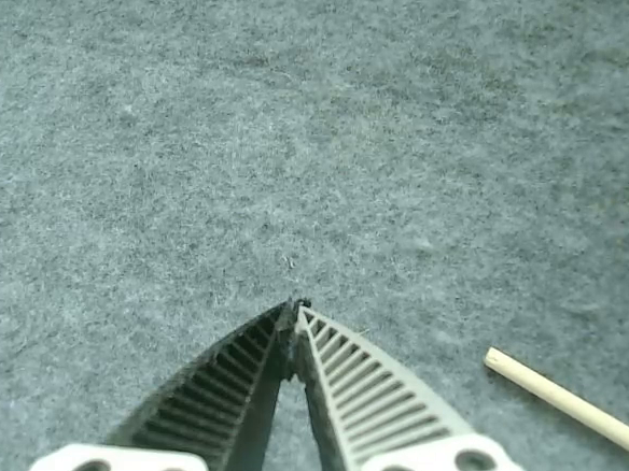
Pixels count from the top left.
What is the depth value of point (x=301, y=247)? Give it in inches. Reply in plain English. That's 6.7 in.
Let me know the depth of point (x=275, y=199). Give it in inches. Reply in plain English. Close to 7.0 in.
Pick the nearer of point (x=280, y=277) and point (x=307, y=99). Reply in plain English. Point (x=280, y=277), I think.
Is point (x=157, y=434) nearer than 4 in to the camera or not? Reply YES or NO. YES
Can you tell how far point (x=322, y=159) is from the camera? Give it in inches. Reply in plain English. Its depth is about 7.1 in.
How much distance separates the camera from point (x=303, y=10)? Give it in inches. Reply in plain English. Roughly 8.2 in from the viewpoint.
